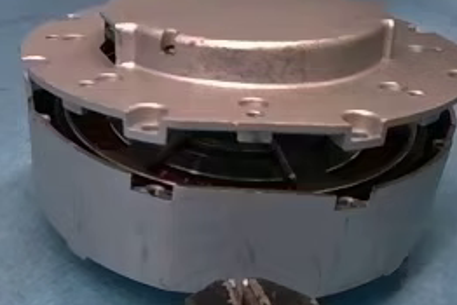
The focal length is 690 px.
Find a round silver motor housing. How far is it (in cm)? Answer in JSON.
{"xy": [229, 129], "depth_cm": 11.5}
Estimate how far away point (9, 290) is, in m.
0.14
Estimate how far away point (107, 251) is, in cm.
13.3
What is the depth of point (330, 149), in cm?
12.5
